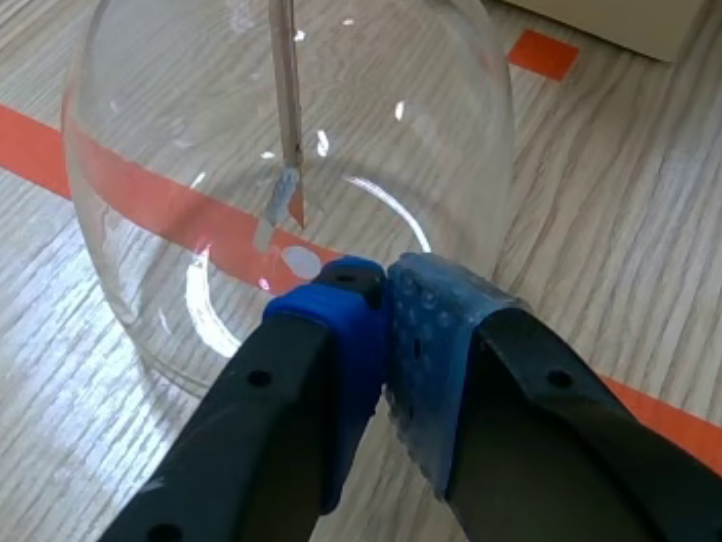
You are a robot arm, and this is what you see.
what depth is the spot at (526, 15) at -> 27.9 cm.
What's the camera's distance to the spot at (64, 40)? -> 26.5 cm.
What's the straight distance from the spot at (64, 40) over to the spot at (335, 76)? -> 17.1 cm.
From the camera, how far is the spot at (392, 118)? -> 14.2 cm.
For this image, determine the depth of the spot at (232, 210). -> 13.9 cm.
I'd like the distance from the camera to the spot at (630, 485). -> 7.5 cm.
